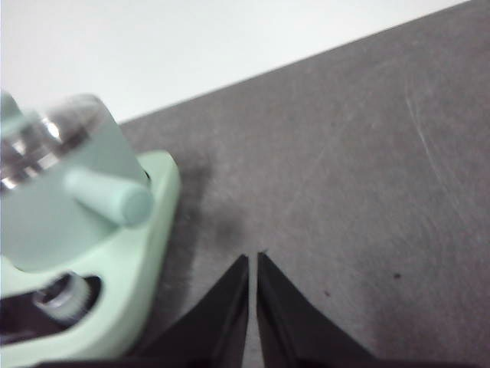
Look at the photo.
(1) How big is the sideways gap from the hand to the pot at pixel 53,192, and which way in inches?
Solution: left: 6.1
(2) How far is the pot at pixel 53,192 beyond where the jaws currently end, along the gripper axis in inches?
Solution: 5.8
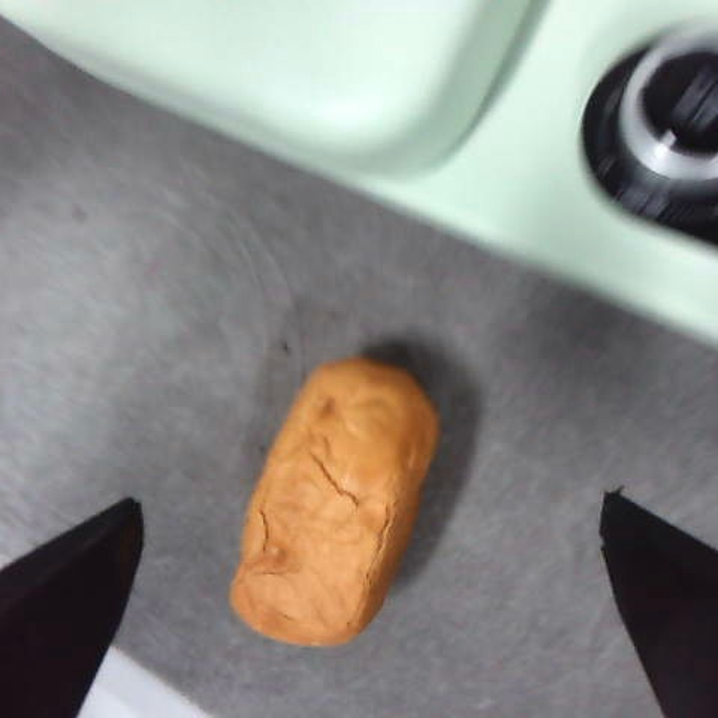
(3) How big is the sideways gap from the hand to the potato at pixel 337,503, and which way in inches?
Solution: left: 0.4
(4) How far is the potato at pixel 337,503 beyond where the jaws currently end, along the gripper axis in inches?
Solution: 2.5
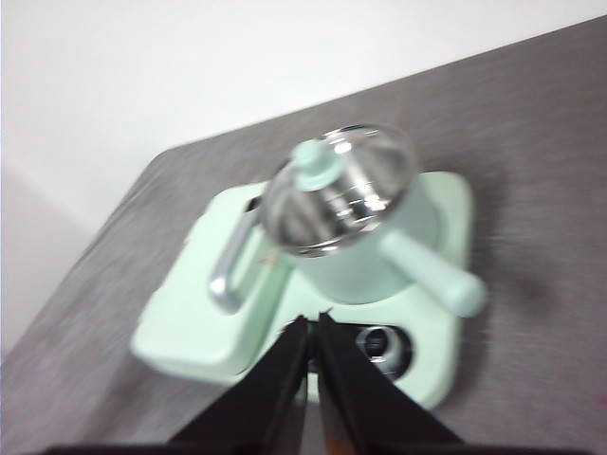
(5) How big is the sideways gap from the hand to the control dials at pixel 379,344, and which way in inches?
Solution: right: 2.1
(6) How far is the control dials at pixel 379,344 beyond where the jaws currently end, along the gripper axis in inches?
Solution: 7.1
